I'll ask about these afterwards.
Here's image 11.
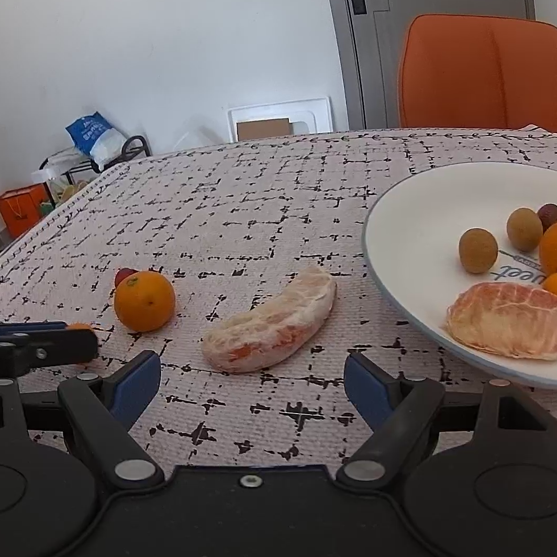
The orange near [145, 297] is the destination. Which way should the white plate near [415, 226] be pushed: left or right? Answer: Left
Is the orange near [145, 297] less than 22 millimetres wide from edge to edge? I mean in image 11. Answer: No
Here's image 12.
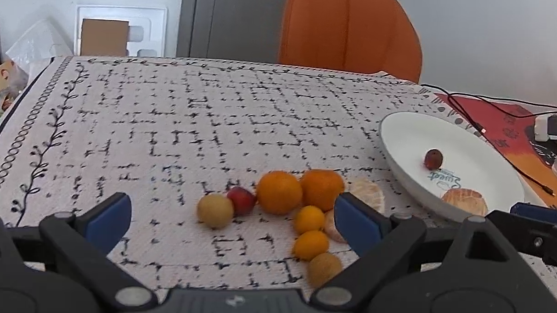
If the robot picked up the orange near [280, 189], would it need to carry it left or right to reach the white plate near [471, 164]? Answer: Right
